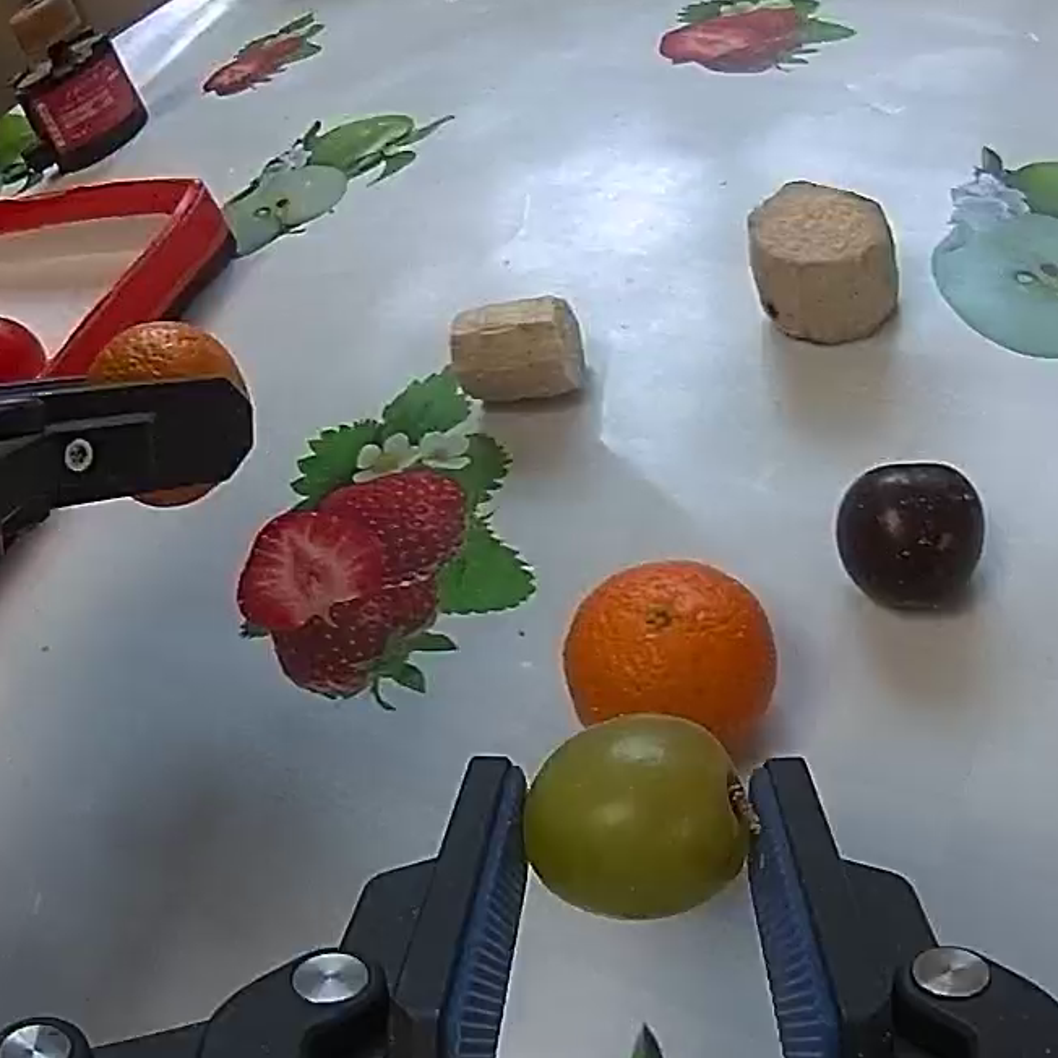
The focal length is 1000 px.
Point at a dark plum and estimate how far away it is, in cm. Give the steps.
Position in the image: (909, 534)
Edge pixels: (910, 463), (910, 612)
Size in the image = 612 - 463 = 149 px
Actual size ≈ 2.7 cm
Distance = focal length * actual size / size in the image = 1000 * 2.7 / 149 = 18.1 cm
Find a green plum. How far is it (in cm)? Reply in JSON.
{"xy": [638, 818], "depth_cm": 11.1}
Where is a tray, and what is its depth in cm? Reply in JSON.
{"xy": [192, 226], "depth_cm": 29.7}
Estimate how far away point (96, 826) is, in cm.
18.9
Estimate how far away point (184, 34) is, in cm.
52.5
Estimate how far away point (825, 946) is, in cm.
8.0
